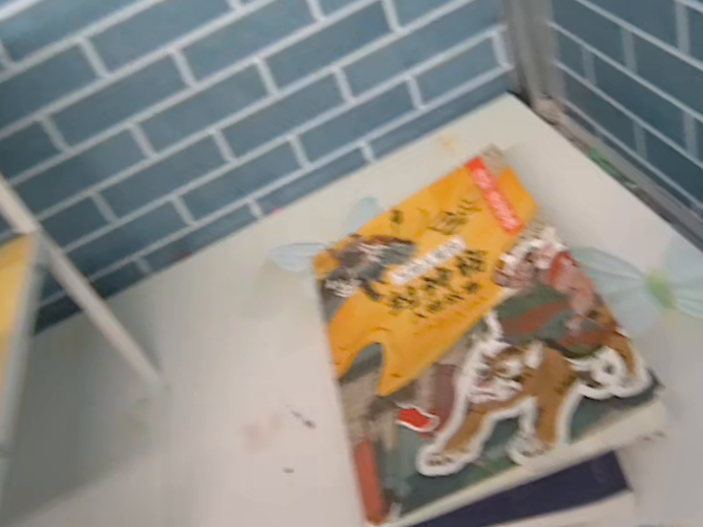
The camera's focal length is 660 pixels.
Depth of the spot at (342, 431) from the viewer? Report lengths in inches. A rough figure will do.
18 in
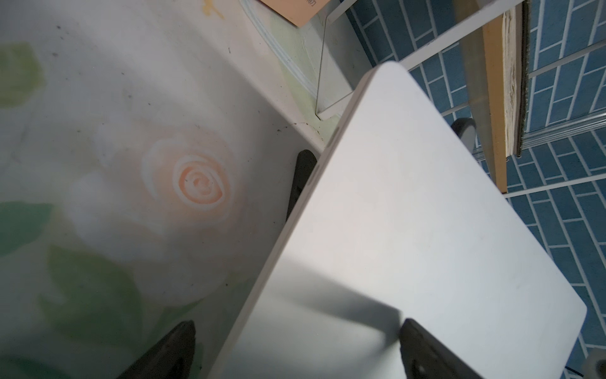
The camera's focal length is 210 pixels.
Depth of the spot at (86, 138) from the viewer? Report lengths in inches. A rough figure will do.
4 in
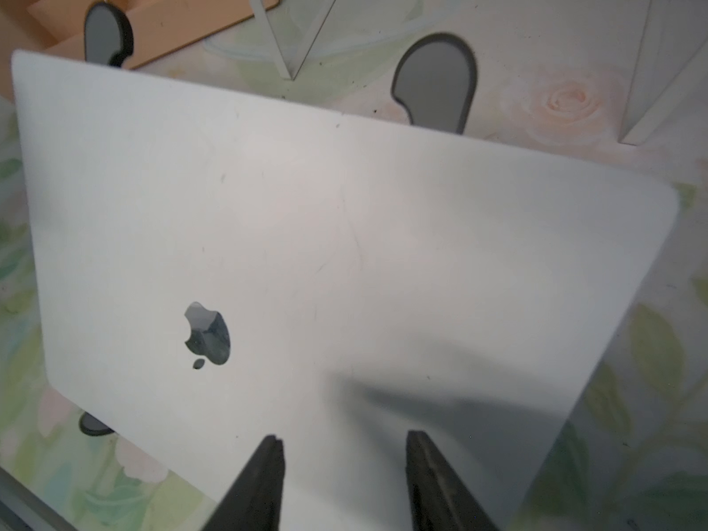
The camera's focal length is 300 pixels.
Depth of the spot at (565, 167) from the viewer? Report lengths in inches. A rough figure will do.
4 in
